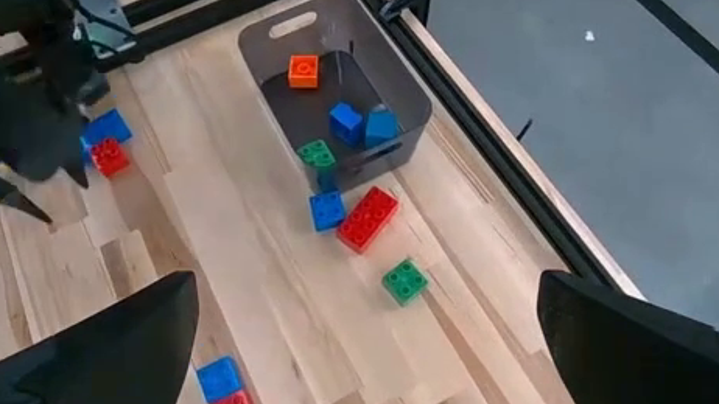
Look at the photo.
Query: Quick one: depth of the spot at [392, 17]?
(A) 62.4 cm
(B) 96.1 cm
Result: (A)
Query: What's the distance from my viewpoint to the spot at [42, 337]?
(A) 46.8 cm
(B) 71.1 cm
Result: (A)
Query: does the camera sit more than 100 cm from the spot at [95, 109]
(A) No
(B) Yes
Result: (A)
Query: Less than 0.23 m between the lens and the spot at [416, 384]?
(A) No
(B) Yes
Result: (A)
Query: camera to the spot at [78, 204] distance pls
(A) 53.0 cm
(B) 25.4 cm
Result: (A)
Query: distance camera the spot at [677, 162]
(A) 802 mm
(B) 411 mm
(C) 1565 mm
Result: (C)
